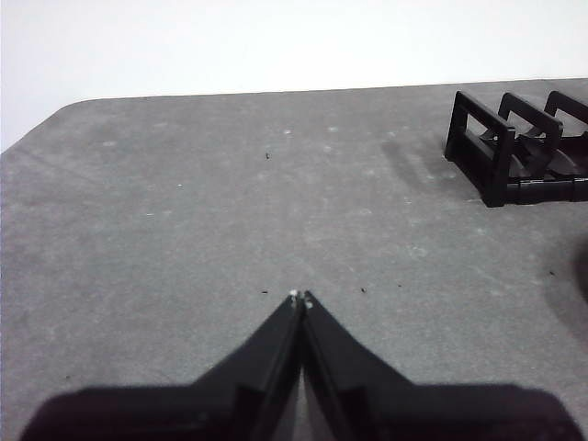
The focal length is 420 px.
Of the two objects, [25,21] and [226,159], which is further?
[25,21]

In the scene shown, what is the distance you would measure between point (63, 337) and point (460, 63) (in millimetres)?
746

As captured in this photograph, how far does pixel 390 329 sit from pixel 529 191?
0.227 metres

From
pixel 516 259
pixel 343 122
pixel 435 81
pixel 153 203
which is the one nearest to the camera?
pixel 516 259

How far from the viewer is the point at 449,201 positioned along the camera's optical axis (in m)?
0.417

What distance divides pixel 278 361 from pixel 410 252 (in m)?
0.277

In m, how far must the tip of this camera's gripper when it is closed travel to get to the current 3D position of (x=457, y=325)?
0.185

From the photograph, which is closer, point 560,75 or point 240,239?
point 240,239

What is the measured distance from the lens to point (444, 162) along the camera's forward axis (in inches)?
19.34

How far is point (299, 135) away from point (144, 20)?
1.092 ft

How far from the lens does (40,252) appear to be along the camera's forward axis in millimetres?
357

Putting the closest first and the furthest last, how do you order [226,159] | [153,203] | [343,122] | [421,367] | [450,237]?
[421,367]
[450,237]
[153,203]
[226,159]
[343,122]

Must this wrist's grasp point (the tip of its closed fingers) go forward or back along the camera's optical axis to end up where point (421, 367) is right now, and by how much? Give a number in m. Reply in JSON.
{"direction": "forward", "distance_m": 0.119}

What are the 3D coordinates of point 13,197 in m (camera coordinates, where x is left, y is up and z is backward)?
(0.302, 0.024, -0.440)

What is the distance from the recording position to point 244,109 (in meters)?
0.669

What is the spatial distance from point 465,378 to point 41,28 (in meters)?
0.762

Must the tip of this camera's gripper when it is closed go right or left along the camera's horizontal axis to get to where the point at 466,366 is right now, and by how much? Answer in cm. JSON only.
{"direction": "right", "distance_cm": 9.9}

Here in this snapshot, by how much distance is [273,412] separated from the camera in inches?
3.28

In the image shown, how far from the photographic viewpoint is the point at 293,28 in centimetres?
69.7

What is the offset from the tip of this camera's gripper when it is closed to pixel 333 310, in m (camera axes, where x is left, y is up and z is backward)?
(-0.023, -0.036, -0.159)

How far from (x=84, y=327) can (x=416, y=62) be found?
681mm

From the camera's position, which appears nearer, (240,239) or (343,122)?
(240,239)

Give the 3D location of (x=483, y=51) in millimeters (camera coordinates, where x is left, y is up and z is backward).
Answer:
(-326, 302, -747)

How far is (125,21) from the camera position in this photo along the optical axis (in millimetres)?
667

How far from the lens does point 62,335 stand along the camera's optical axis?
278 millimetres

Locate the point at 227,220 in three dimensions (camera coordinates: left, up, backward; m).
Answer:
(0.070, 0.000, -0.394)

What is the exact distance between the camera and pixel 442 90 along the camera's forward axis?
725mm
